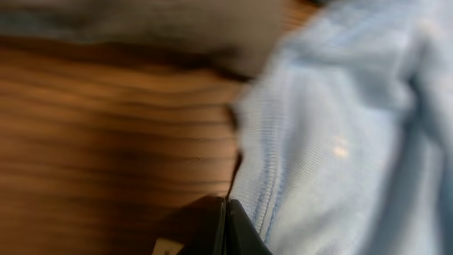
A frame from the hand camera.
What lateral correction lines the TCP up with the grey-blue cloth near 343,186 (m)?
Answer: right by 0.056 meters
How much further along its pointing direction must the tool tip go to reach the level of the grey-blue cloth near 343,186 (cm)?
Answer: ~1.5 centimeters
